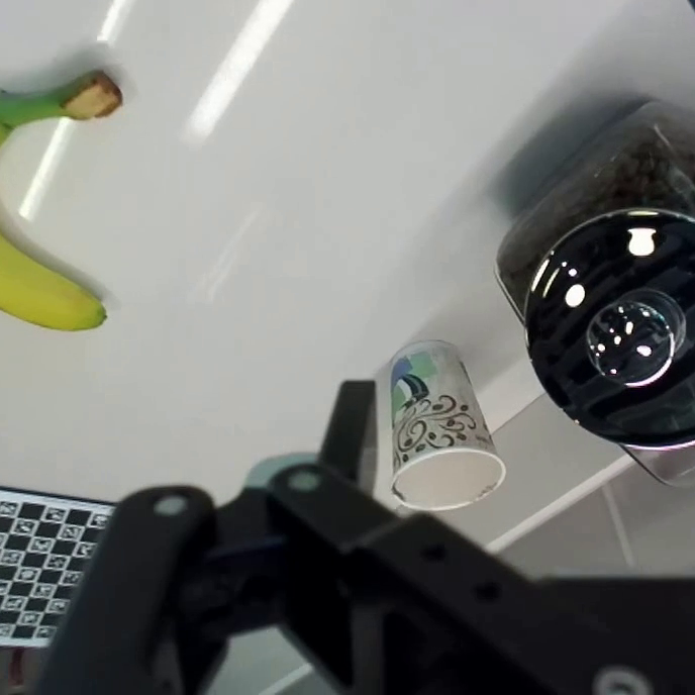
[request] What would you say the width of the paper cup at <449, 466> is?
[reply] About 7.0 cm.
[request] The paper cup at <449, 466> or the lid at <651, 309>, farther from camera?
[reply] The paper cup.
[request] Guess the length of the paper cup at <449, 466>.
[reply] About 13.0 cm.
